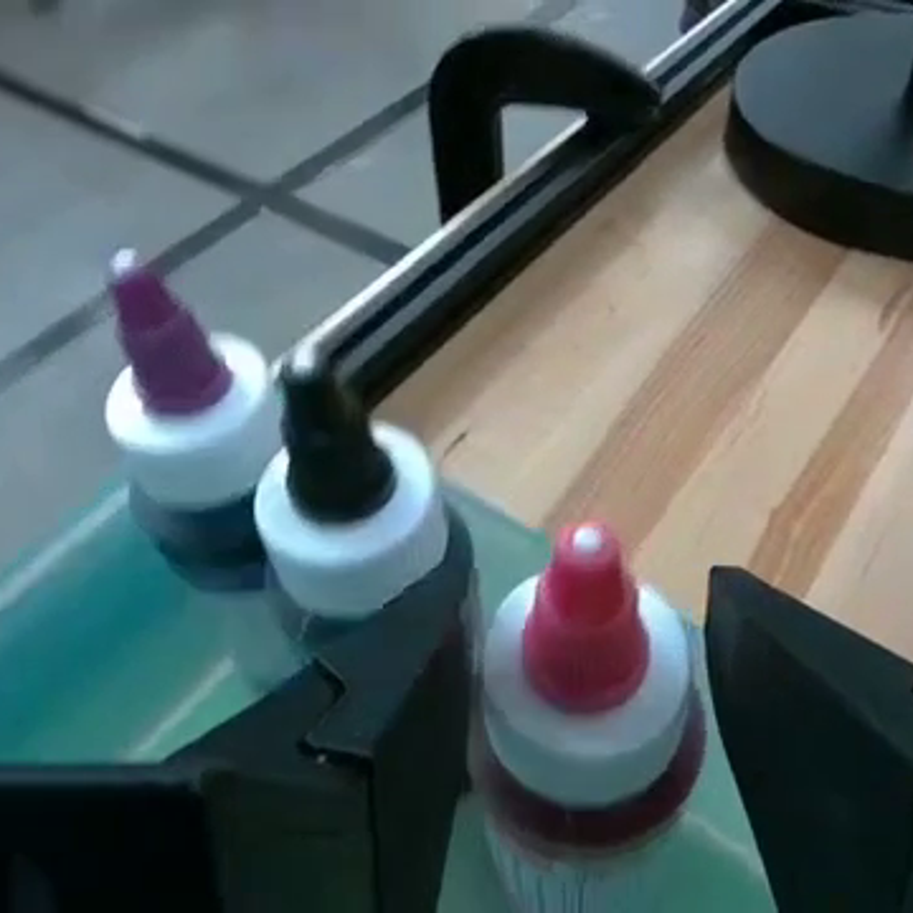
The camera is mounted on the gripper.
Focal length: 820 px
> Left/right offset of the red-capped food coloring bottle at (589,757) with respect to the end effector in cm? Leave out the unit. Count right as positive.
-0.3
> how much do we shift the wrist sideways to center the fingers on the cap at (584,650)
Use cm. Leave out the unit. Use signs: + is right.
-0.4
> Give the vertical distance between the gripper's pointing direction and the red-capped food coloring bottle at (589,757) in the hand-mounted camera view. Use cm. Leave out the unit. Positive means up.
-0.9
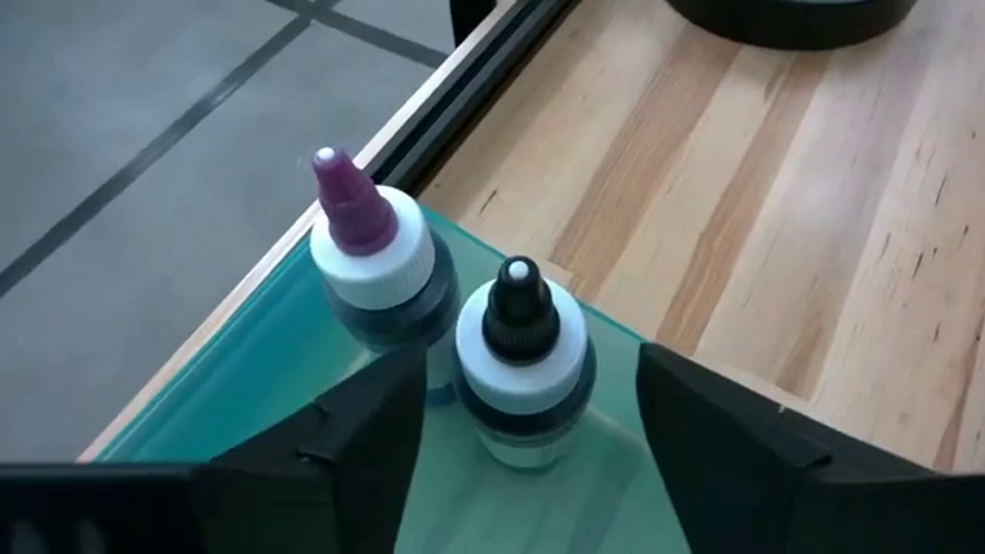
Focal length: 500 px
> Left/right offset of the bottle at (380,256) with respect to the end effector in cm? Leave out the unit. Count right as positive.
-3.7
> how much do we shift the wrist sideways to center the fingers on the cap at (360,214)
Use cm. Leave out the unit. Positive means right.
-4.0
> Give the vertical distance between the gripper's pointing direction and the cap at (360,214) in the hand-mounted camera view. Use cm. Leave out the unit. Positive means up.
3.2
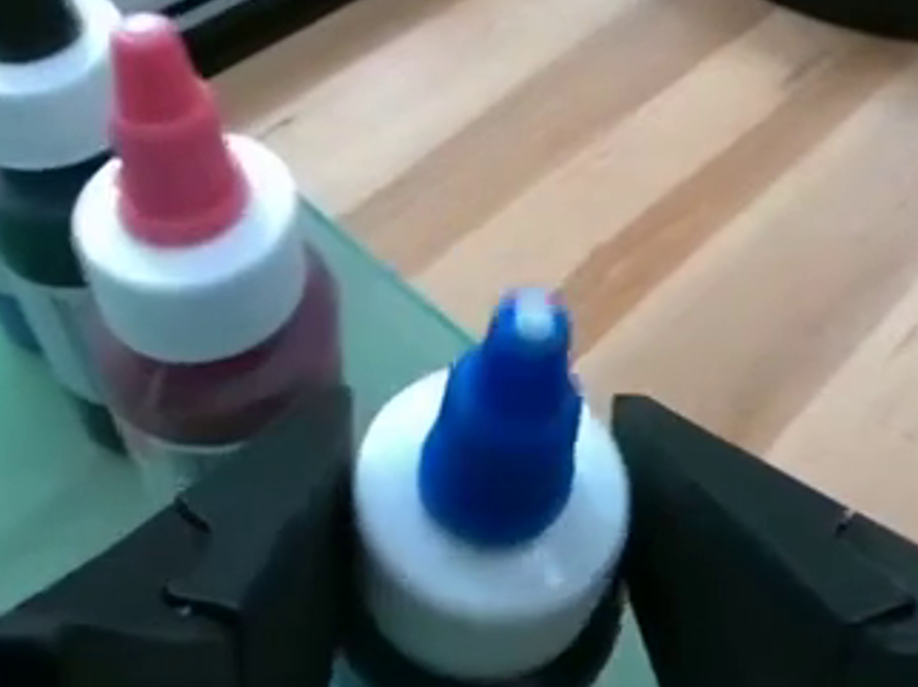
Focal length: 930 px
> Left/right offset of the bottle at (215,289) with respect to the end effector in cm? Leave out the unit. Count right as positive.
-3.3
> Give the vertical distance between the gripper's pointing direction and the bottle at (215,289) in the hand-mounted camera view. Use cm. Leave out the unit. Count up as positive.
1.8
